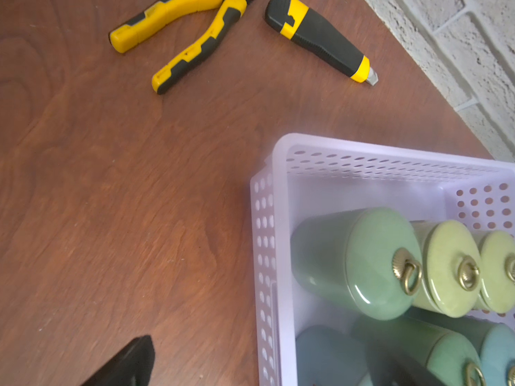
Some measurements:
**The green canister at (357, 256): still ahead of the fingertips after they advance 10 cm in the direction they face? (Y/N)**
N

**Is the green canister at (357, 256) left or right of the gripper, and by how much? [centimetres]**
Just about 6.9 cm to the right.

